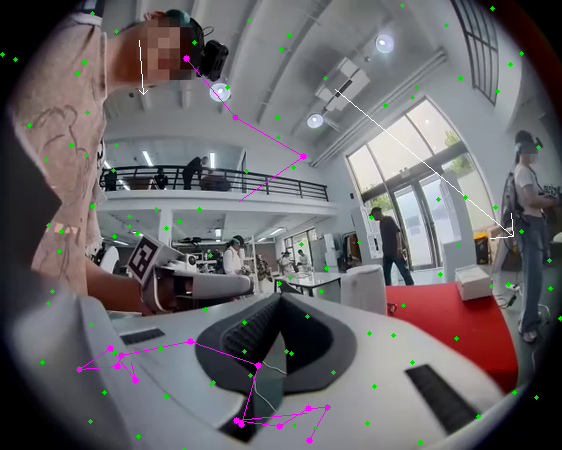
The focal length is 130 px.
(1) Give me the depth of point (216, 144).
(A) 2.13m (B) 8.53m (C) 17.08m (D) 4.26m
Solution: (D)
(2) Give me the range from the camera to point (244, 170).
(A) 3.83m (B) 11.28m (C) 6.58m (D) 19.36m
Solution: (A)
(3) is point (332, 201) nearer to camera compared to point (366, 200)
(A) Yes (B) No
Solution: (B)
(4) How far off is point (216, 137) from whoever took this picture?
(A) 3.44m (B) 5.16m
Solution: (A)
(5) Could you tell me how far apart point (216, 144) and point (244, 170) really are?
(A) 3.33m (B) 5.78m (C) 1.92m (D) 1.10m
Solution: (C)
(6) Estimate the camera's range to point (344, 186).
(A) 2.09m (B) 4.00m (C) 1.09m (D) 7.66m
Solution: (B)
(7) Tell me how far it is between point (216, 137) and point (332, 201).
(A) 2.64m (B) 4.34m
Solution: (B)
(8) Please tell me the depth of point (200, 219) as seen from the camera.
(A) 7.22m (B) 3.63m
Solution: (B)
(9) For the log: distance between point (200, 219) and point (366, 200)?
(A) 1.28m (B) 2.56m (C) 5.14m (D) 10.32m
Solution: (C)
